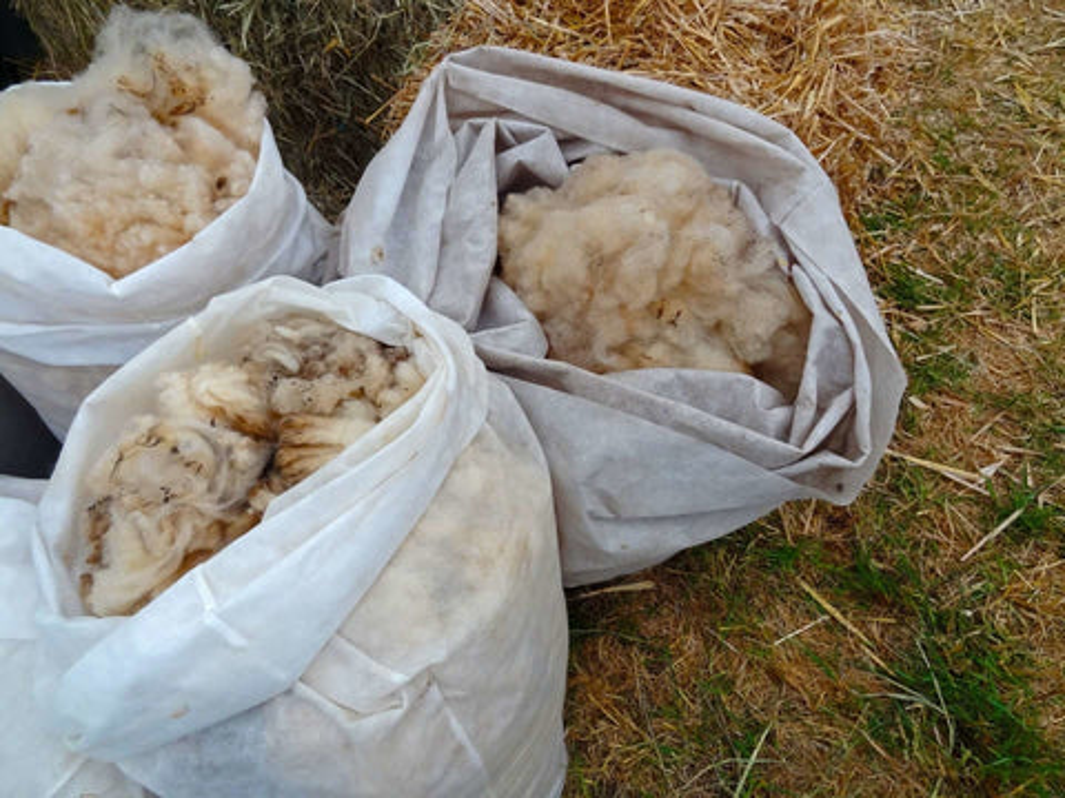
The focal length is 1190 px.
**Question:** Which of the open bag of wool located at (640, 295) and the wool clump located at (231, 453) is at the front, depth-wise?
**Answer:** The wool clump

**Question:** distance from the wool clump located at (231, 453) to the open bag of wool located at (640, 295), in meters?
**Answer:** 0.47 m

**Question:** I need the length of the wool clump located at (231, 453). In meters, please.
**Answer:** 0.36 m

